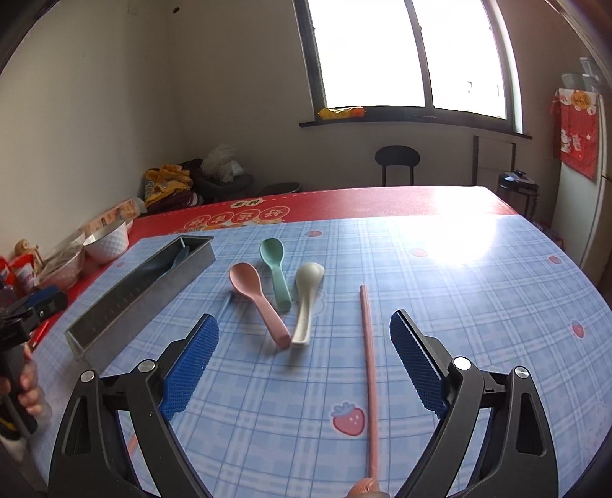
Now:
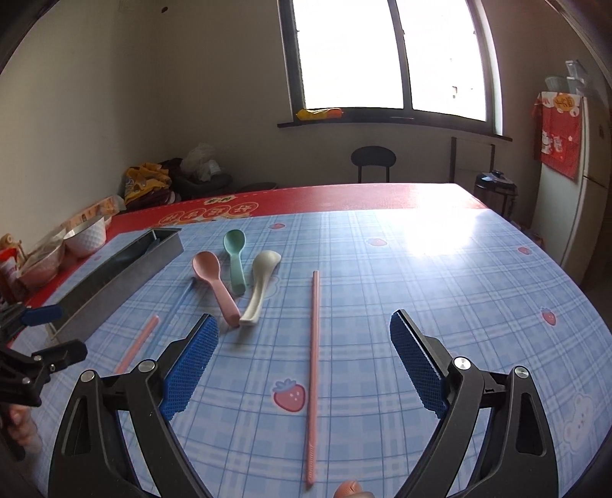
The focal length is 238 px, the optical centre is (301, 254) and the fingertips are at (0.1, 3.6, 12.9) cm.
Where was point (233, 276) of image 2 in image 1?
[277, 291]
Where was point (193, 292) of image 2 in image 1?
[233, 307]
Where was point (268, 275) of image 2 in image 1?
[314, 290]
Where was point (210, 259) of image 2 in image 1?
[248, 271]
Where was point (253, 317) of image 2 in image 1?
[305, 338]
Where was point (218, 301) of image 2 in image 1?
[263, 319]
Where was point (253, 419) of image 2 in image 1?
[313, 445]
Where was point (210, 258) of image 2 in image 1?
[249, 271]
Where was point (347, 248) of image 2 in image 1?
[390, 259]
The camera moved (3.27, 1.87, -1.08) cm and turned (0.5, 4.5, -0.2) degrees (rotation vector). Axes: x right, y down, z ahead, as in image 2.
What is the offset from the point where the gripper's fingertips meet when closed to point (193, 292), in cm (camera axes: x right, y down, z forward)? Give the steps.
Same point in image 1: (233, 307)
Lens distortion: too large to triangulate
Depth by eye ≈ 27.9 cm
Right of the camera ≈ -13.8 cm
Down from the camera ≈ 4.8 cm
Offset = (right, down, depth) - fingertips = (-13.8, 4.8, 27.9) - (0.1, 3.6, 12.9) = (-13.9, 1.2, 15.0) cm
If I closed now, would that point be between the fingertips? no
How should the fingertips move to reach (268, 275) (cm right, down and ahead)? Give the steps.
Same point in image 1: (314, 290)
Lens distortion: small
Corrected for the turn = (314, 290) rotated by (-0.5, -4.5, 0.2) degrees = (295, 292)
Shift in x = 295 - 268 = 27 px
Pixels from centre = 295 - 301 = -6 px
Depth = (focal length · move right - pixels from centre · move ahead) / shift = (238 · 3.27 - (-6) · (-1.08)) / 27 = (778.26 - 6.48) / 27 = 771.78 / 27 = 28.6 cm
Right of the camera = (x - centre x) · depth / focal length = (268 - 301) · 28.6 / 238 = -4.0 cm
Down from the camera = (y - centre y) · depth / focal length = (275 - 254) · 28.6 / 238 = 2.5 cm
Offset = (right, down, depth) - fingertips = (-4.0, 2.5, 28.6) - (0.1, 3.6, 12.9) = (-4.1, -1.1, 15.7) cm
If I closed now, would that point be between the fingertips? no
